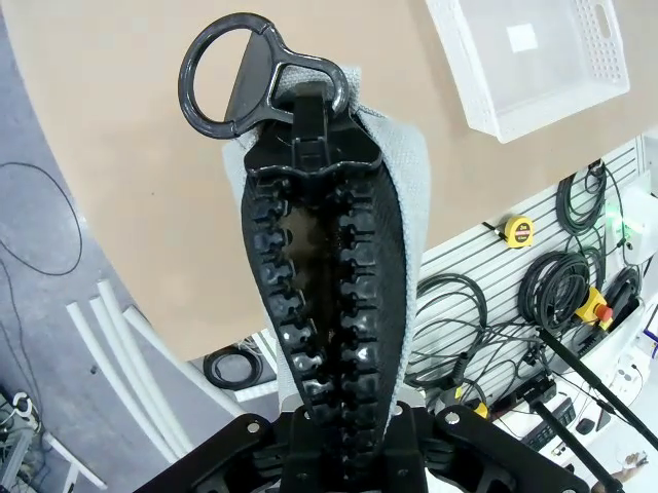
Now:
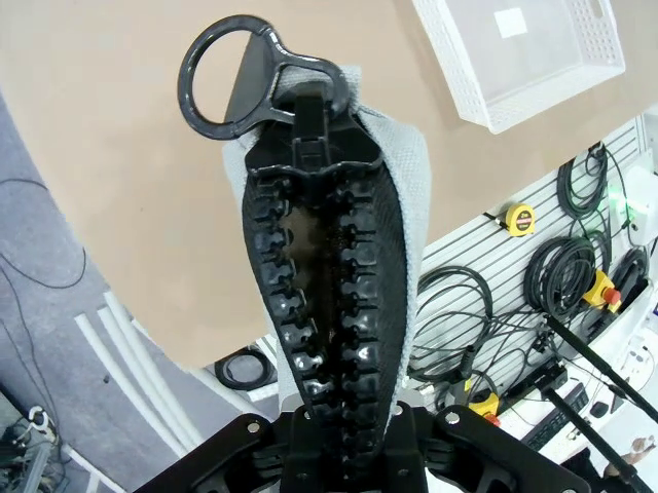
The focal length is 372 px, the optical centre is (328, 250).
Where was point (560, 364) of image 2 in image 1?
[550, 377]
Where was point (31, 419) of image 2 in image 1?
[15, 405]
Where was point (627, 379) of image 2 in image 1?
[617, 395]
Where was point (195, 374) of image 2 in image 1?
[183, 370]
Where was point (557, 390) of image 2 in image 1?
[546, 404]
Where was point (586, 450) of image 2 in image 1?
[570, 466]
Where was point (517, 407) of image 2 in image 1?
[505, 418]
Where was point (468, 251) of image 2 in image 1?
[466, 259]
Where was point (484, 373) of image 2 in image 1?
[475, 382]
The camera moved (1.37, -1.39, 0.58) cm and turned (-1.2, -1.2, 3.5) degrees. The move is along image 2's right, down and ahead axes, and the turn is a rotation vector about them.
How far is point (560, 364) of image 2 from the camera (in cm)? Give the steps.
Same point in image 1: (550, 377)
Lens distortion: too large to triangulate
Depth ≈ 79.6 cm
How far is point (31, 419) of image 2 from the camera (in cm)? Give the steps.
Same point in image 1: (15, 405)
Lens distortion: too large to triangulate
Depth ≈ 137.7 cm
